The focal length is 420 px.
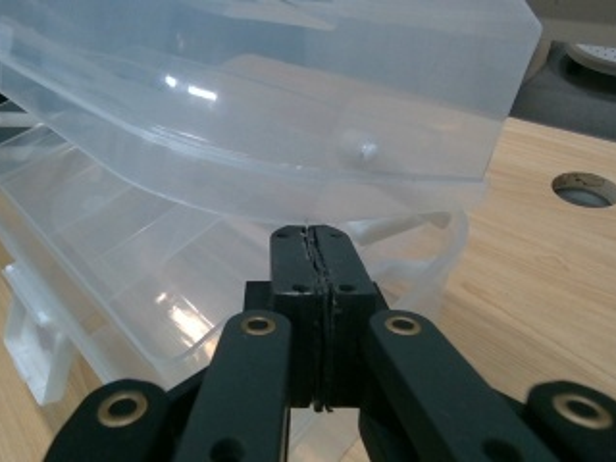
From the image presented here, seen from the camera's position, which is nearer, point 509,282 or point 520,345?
point 520,345

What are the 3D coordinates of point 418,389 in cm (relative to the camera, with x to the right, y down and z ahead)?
(1.5, 2.2, 5.9)

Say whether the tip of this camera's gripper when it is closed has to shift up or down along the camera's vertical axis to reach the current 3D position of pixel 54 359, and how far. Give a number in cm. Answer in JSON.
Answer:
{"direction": "down", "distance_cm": 6.2}

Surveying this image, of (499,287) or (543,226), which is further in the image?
(543,226)

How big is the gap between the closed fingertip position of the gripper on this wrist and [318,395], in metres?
0.039

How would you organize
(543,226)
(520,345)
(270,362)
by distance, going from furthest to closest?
(543,226), (520,345), (270,362)

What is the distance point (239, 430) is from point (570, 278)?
32.6 centimetres

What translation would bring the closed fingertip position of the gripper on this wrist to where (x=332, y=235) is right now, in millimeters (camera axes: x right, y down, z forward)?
(8, -5, 3)

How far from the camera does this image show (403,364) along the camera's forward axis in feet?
0.211

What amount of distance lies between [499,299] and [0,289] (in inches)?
16.21

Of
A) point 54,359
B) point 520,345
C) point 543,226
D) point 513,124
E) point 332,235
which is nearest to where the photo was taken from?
point 332,235

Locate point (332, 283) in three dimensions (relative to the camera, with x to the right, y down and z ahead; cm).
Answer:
(0.5, 1.0, 8.4)

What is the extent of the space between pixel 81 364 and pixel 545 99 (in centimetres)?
179.2

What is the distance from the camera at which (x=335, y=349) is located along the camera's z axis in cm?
8.2

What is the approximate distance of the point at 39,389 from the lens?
0.217 metres

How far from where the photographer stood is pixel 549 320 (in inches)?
11.39

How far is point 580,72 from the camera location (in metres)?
1.743

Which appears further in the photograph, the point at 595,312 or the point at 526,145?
the point at 526,145

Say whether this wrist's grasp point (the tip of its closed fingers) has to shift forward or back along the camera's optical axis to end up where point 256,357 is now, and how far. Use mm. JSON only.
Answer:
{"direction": "back", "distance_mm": 48}

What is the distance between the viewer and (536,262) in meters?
0.325

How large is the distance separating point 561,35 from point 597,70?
0.522 meters

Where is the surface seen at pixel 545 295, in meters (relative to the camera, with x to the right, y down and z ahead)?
(0.163, 0.045, 0.304)

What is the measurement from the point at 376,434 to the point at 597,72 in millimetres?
2093

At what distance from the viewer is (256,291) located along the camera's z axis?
0.092m

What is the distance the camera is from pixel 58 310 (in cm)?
20.7

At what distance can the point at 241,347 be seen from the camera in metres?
0.066
